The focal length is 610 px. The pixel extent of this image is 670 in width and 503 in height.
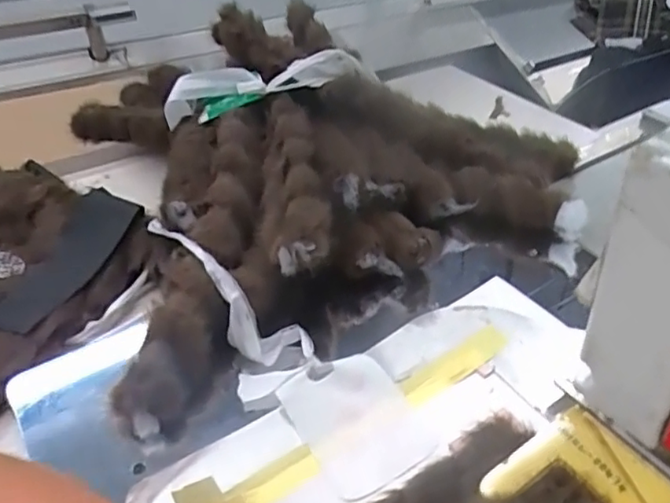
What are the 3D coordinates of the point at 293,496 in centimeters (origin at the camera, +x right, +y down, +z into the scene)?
(-2.3, 14.4, 37.5)

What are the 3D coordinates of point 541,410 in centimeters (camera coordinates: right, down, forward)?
(14.2, 10.9, 41.2)

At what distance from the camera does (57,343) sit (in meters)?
0.49

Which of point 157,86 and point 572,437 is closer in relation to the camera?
point 572,437

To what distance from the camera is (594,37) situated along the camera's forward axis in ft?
4.62

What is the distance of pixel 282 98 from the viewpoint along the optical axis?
614 mm

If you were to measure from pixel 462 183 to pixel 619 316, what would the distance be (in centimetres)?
37.6

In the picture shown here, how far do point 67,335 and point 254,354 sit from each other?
14.9cm

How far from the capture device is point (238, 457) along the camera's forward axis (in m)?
0.40

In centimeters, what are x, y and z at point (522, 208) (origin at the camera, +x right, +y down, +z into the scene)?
(18.0, -4.1, 56.9)

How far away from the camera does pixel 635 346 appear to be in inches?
9.13

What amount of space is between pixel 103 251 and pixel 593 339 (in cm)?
43.8

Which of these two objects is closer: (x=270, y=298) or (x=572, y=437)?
(x=572, y=437)

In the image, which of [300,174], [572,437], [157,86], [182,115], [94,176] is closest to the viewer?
[572,437]

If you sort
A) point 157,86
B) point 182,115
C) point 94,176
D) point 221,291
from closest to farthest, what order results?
1. point 221,291
2. point 182,115
3. point 94,176
4. point 157,86

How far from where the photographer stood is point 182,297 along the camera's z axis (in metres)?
0.45

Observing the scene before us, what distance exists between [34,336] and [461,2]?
48.44 inches

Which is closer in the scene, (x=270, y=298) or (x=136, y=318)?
(x=270, y=298)

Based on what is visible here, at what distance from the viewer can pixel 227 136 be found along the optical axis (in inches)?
22.47

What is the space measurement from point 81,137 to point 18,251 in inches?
10.56

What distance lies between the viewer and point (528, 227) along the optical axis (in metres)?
0.57

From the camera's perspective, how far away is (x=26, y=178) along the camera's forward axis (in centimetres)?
62.3
